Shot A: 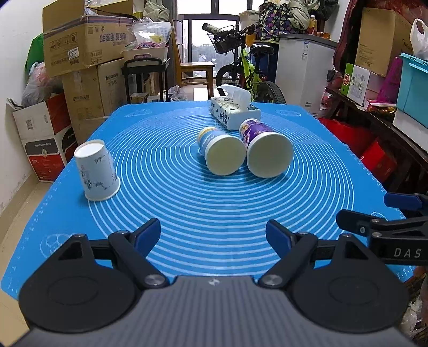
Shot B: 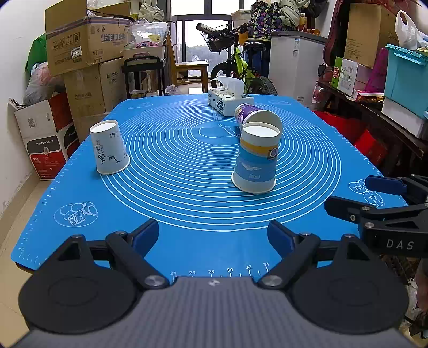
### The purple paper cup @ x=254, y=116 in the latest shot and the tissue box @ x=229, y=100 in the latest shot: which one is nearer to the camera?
the purple paper cup

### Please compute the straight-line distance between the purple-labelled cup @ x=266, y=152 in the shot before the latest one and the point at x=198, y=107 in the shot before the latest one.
36.0 cm

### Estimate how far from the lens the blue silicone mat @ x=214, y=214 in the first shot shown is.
26.3 cm

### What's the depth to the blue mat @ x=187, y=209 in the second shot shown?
25.3 cm

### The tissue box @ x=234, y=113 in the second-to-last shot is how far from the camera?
43.9 cm

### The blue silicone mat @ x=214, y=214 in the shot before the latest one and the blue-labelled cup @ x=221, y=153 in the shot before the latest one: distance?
9.4 cm

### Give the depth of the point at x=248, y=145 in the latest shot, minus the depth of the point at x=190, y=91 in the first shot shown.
-215.7 cm

